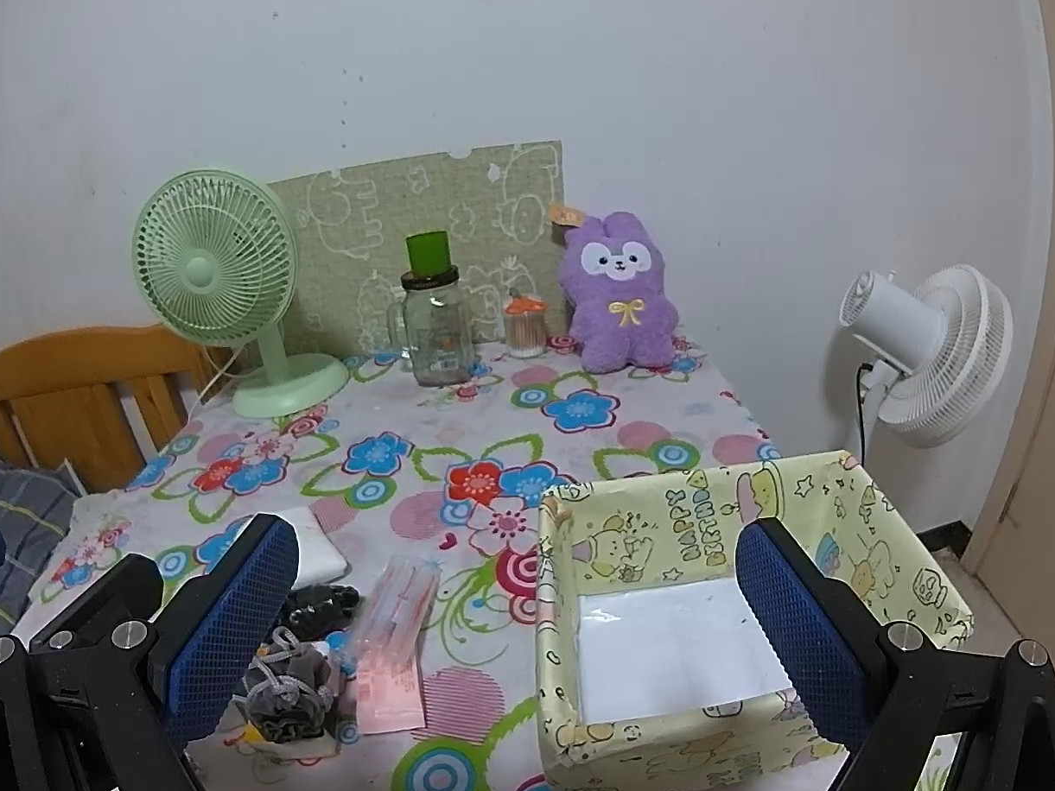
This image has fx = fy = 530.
Which side of the green fan, left or right from the camera's view, is nearer to the purple plush for a hand to reach in?
Answer: right
Moving the center of a region of interest from the green fan over to the purple plush, is the horizontal move to the right or left?
Answer: right
